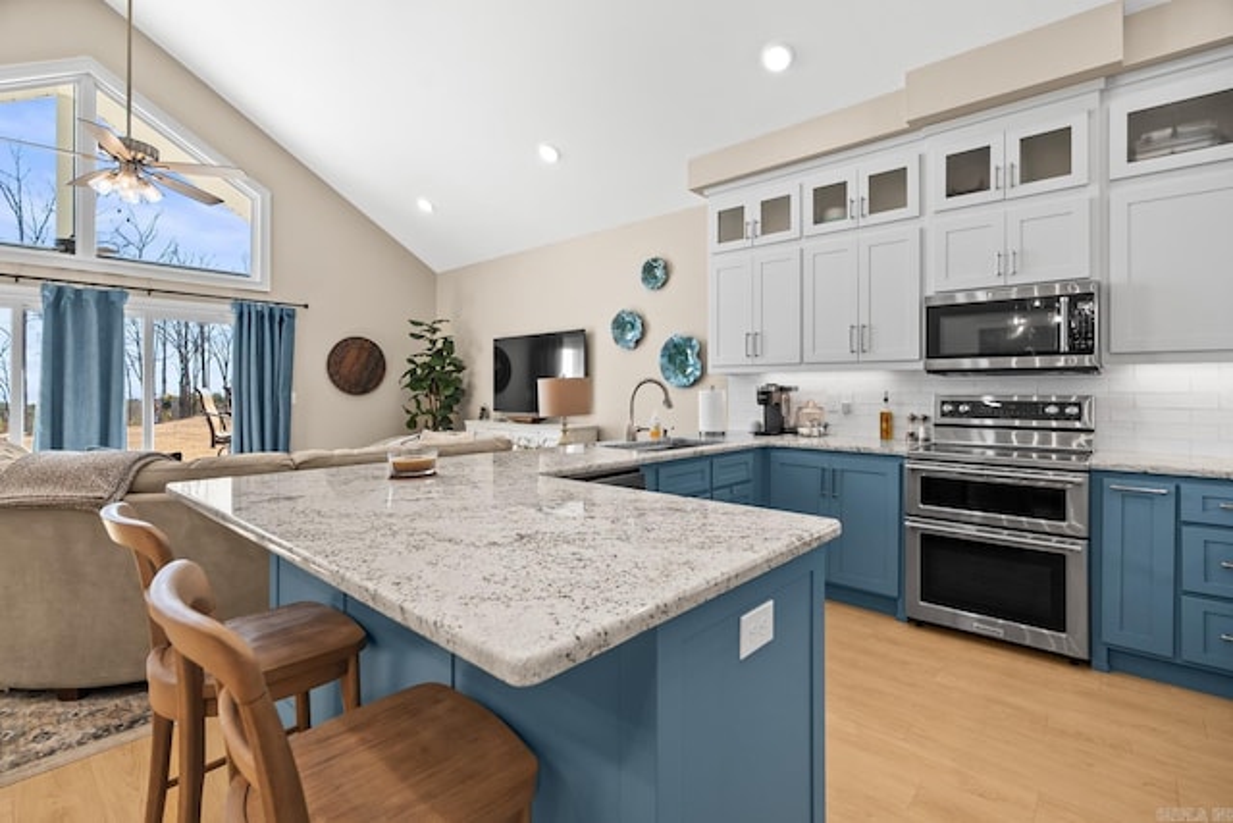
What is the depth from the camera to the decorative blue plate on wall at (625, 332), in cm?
524.2
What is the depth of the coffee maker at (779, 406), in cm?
417.6
